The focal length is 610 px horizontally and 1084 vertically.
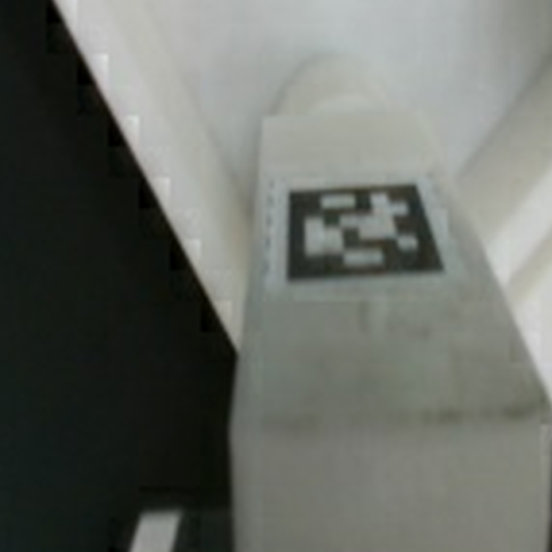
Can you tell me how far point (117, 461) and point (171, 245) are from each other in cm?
3.6

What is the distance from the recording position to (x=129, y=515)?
16.4cm

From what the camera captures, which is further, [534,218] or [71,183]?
[71,183]

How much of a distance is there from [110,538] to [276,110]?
0.078m

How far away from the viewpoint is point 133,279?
0.151 m

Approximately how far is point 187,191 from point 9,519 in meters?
0.081

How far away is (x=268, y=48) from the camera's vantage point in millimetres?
140

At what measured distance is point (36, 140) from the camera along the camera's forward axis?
0.144 metres

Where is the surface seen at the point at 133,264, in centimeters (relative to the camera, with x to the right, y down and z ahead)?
(-3.4, -0.2, 15.1)

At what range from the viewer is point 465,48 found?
141 millimetres

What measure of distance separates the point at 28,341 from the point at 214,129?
0.054 metres

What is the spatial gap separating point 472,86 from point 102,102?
0.087 m

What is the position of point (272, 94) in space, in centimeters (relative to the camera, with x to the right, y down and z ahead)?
(-0.1, -2.4, 14.2)

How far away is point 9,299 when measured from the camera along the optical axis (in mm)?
152

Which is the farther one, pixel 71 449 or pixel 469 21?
pixel 71 449

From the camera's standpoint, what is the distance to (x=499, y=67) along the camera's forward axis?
5.58 inches

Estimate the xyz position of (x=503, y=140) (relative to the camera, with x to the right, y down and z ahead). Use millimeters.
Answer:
(54, -18, 140)

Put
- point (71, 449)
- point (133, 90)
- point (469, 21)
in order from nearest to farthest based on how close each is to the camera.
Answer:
point (133, 90)
point (469, 21)
point (71, 449)

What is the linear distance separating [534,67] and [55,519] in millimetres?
136

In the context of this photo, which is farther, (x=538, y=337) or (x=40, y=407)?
(x=40, y=407)

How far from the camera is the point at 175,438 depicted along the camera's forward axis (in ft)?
0.526

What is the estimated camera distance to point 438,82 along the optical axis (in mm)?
142

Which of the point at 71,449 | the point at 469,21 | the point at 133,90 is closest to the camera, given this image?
the point at 133,90
